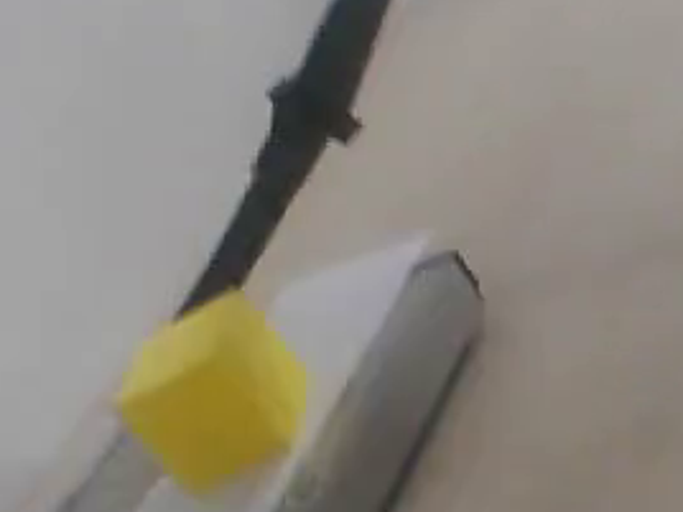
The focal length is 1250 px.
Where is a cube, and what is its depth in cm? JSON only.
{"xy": [215, 388], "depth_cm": 54.7}
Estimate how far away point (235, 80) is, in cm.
104.5
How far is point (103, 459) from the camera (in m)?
0.690
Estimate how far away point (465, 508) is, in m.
0.501
